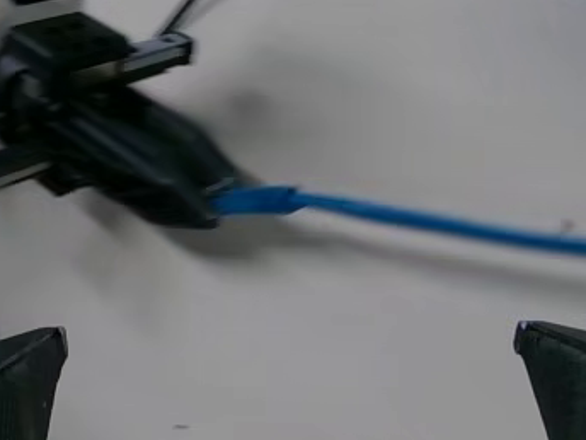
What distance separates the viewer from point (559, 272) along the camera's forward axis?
0.625 feet

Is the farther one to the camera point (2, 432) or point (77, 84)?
point (77, 84)

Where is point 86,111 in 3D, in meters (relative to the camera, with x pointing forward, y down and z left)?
(0.239, -0.039, 0.074)

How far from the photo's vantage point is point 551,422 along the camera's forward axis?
0.10 metres

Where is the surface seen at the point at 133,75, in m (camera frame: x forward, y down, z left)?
(0.259, -0.055, 0.061)

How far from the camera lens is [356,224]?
0.23 meters

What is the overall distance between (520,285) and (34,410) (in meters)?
0.15

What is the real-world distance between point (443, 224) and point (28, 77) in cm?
15.2

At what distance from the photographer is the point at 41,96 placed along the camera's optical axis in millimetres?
235

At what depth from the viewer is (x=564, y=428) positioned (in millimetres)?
91

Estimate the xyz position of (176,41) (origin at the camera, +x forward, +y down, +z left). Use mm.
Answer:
(271, -70, 47)

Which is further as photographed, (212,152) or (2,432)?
(212,152)

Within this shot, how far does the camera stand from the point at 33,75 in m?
0.24

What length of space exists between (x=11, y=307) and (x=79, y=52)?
0.12 m

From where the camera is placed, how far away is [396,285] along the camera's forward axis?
20.9cm

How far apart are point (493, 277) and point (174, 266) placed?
11.8 cm

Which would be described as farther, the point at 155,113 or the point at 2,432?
the point at 155,113

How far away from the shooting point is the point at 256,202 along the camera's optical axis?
222 mm

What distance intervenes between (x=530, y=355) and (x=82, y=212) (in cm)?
24.2

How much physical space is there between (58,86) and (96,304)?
0.09 metres

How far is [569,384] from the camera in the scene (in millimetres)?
89
